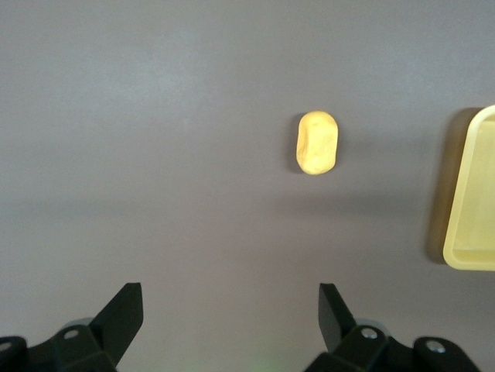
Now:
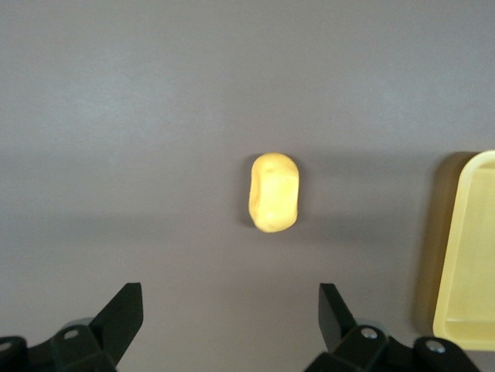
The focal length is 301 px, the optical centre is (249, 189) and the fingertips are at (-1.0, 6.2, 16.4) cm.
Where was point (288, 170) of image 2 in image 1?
[330, 124]
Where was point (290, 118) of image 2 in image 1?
[330, 82]
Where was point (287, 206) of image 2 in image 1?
[328, 153]
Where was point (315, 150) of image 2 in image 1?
[350, 109]
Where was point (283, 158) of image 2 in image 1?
[325, 115]
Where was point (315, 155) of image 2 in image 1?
[351, 113]
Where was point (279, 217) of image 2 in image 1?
[322, 161]
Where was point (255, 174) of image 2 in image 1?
[302, 128]
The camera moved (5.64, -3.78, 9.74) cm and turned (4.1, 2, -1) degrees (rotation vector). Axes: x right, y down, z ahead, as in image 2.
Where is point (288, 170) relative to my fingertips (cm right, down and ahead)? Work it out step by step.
Same point in image 1: (330, 124)
Lens distortion: small
Without the rotation = (330, 124) rotated by (-4.1, -2, 1) degrees = (319, 148)
Parallax in x = 319 - 288 = 31 px
Pixels from centre = 319 - 249 = 70 px
Depth = (focal length * move right - pixels from centre * move ahead) / parallax = (301 * 5.64 - 70 * 9.74) / 31 = (1697.64 - 681.8) / 31 = 1015.84 / 31 = 32.8 cm
Right of the camera = (x - centre x) * depth / focal length = (288 - 249) * 32.8 / 301 = 4.2 cm
Down from the camera = (y - centre y) * depth / focal length = (170 - 189) * 32.8 / 301 = -2.1 cm
Offset = (right, down, depth) - fingertips = (4.2, -2.1, 32.8) - (-1.0, 6.2, 16.4) = (5.2, -8.3, 16.4) cm
Between the fingers? no
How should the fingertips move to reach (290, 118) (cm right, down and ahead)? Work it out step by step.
Same point in image 1: (330, 82)
Lens distortion: small
Without the rotation = (330, 82) rotated by (-4.1, -2, 1) degrees = (319, 108)
Parallax in x = 319 - 290 = 29 px
Pixels from centre = 319 - 249 = 70 px
Depth = (focal length * move right - pixels from centre * move ahead) / parallax = (301 * 5.64 - 70 * 9.74) / 29 = (1697.64 - 681.8) / 29 = 1015.84 / 29 = 35.0 cm
Right of the camera = (x - centre x) * depth / focal length = (290 - 249) * 35.0 / 301 = 4.8 cm
Down from the camera = (y - centre y) * depth / focal length = (118 - 189) * 35.0 / 301 = -8.3 cm
Offset = (right, down, depth) - fingertips = (4.8, -8.3, 35.0) - (-1.0, 6.2, 16.4) = (5.8, -14.5, 18.6) cm
Between the fingers? no
